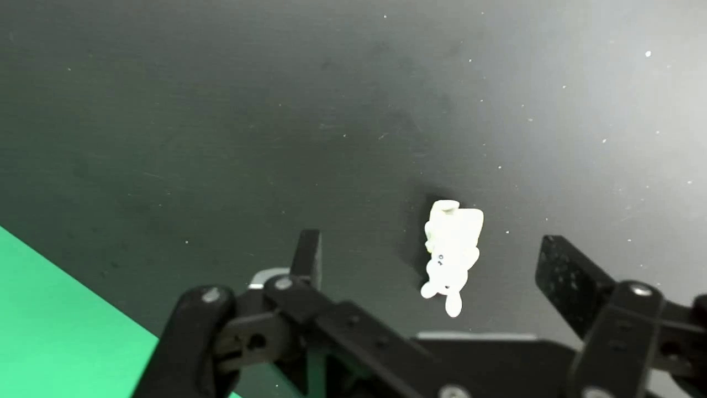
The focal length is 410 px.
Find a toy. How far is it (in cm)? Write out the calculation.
Position in the image: (453, 249)
Edges: (445, 295), (456, 200)
Size in pixels = sqrt((456 - 445)^2 + (295 - 200)^2) = 96 px
Physical size ≈ 8.1 cm
Depth = focal length * physical size / size in pixels = 410 * 8.1 / 96 = 34.6 cm
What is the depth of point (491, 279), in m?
0.35
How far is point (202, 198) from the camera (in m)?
0.36
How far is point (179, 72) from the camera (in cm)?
31.5
